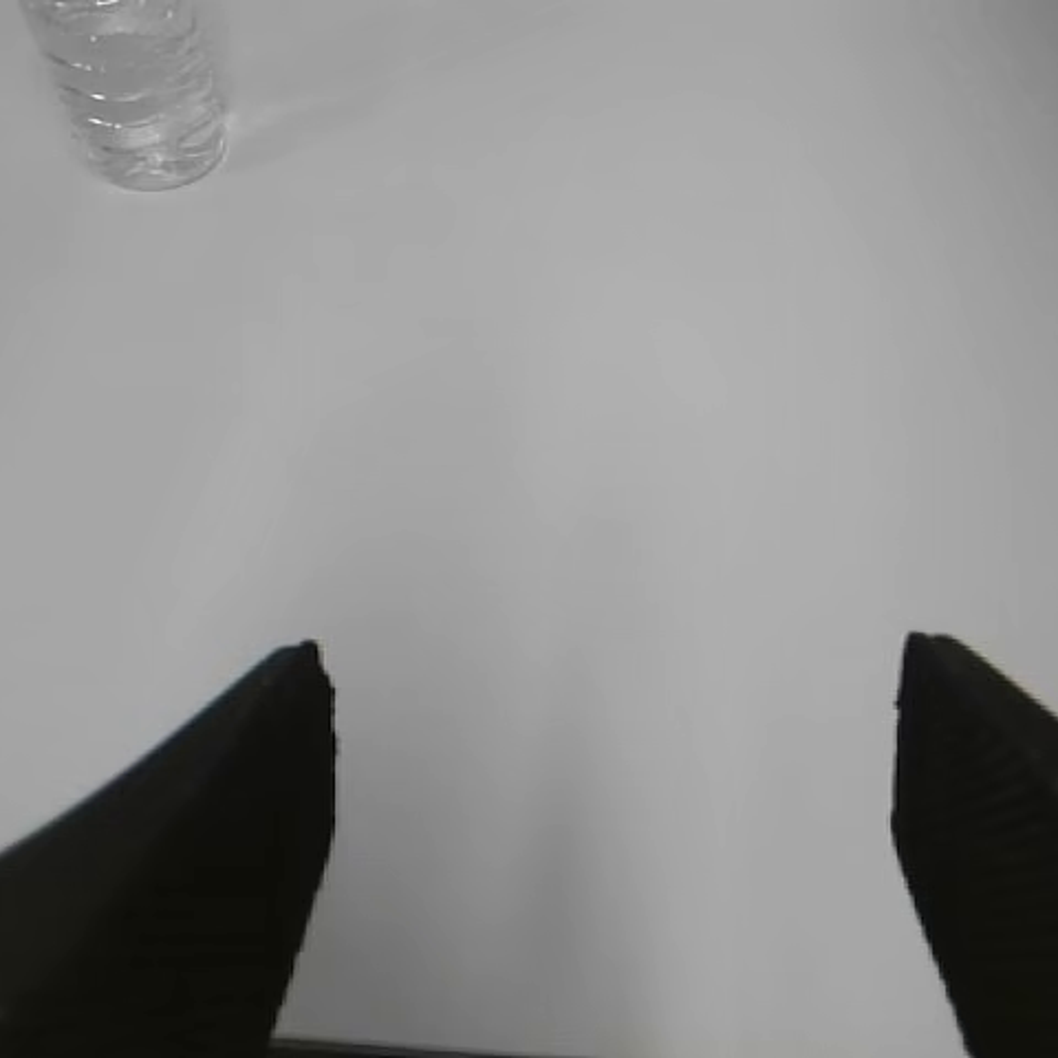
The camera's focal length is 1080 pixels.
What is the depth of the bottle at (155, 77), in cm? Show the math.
Actual span ≈ 6.6 cm
Endpoints: (64, 103), (210, 63)
Span in pixels = √((210 − 64)² + (103 − 63)²) = 151 px
Distance = focal length × actual span / span in pixels = 1080 × 6.6 / 151 = 47.2 cm
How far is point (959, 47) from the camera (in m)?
0.620
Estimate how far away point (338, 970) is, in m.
0.315
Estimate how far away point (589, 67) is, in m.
0.573
